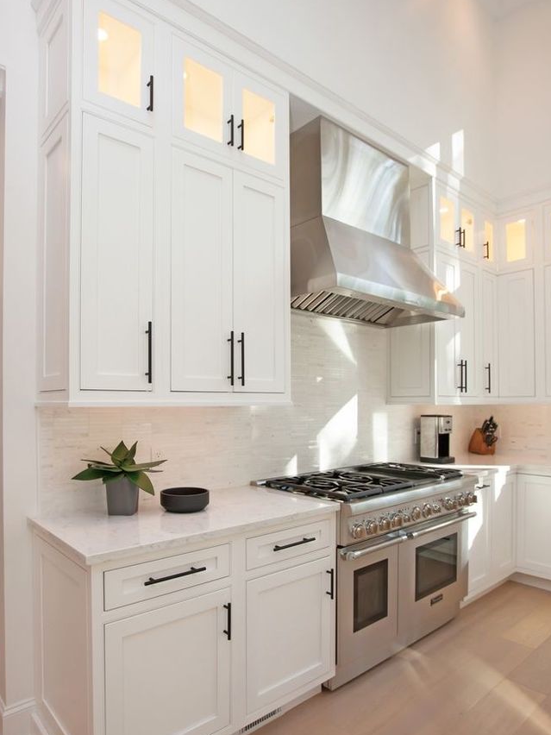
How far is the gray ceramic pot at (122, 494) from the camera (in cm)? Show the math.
Opposite edges: (122, 476), (122, 516)
Actual span ≈ 16.9 cm
Span in the image = 516 − 476 = 40 px
Focal length ≈ 490 px
Distance = focal length × actual span ÷ span in the image = 490 × 16.9 ÷ 40 = 207.0 cm
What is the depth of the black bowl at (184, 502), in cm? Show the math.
Opposite edges: (159, 500), (209, 500)
Actual span ≈ 21.6 cm
Span in the image = 209 − 159 = 50 px
Distance = focal length × actual span ÷ span in the image = 490 × 21.6 ÷ 50 = 211.7 cm
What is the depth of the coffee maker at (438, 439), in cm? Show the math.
Opposite edges: (436, 414), (436, 463)
Actual span ≈ 37.8 cm
Span in the image = 463 − 414 = 49 px
Distance = focal length × actual span ÷ span in the image = 490 × 37.8 ÷ 49 = 378.0 cm
